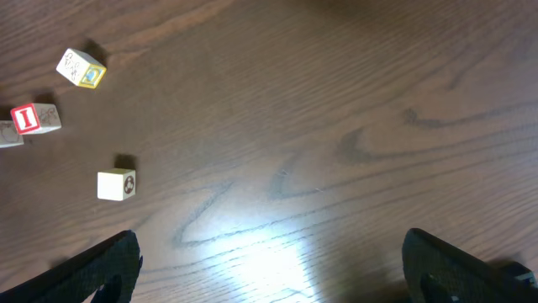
whats the distance to the red-marked block at (36, 119) from the gripper fingers
Use meters. Tell me briefly. The distance from the fingertips to the red-marked block at (36, 119) is 0.342 m.
